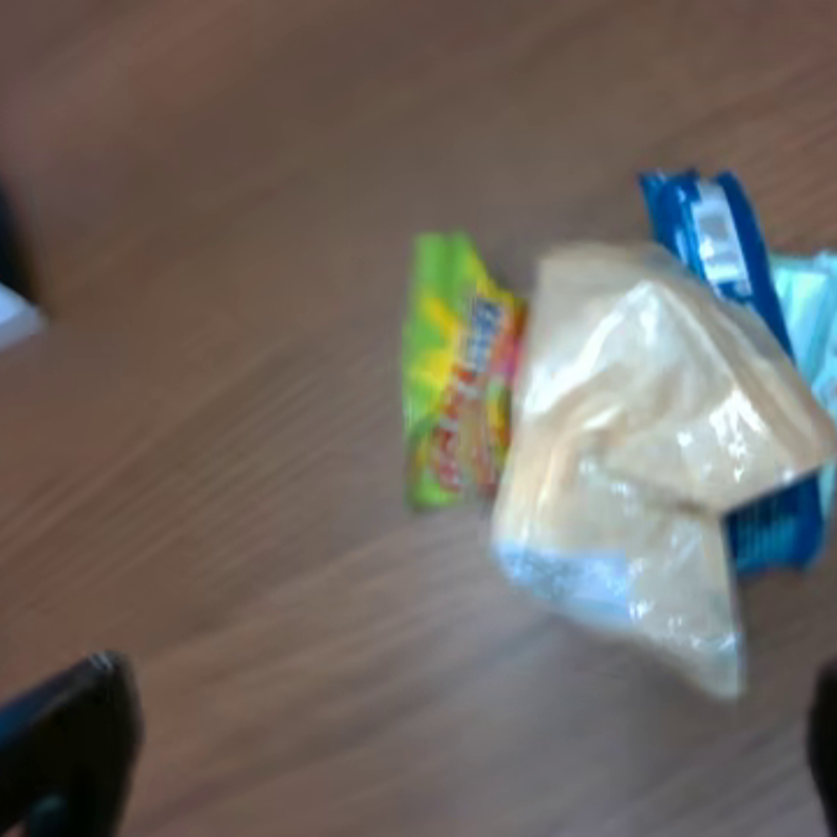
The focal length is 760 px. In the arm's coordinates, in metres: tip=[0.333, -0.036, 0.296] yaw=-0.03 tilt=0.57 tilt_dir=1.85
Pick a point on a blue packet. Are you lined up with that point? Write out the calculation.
Blue packet: pixel (705, 229)
Spot straight below the gripper: (572, 559)
Error right in the picture ~ 0.058 m
Error up in the picture ~ 0.141 m
Picture right, in the arm's axes = (cos(yaw), sin(yaw)) = (cos(-0.03), sin(-0.03)) = (1.000, -0.030)
Picture up, in the arm's axes = (-sin(yaw), cos(yaw)) = (0.030, 1.000)
Move = error right * picture right + error up * picture up = 0.058 * (1.000, -0.030) + 0.141 * (0.030, 1.000) = (0.062, 0.139) m
Goal = tip + move = (0.333, -0.036) + (0.062, 0.139) = (0.395, 0.103) m
Length of the move = sqrt(0.062**2 + 0.139**2) = 0.152 m
Lined up (within 0.02 m)? 0.152 >= 0.02, so no
